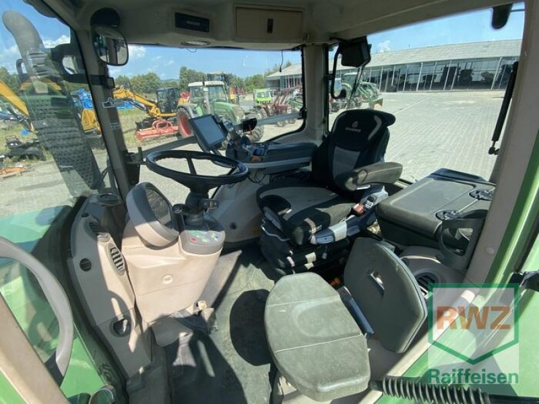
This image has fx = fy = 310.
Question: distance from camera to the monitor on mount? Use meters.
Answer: 1.78 m.

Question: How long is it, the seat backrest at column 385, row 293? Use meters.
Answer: 0.37 m.

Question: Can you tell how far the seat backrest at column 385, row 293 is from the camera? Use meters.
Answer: 0.98 m.

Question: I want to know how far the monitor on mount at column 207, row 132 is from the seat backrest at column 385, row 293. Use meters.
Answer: 1.28 m.

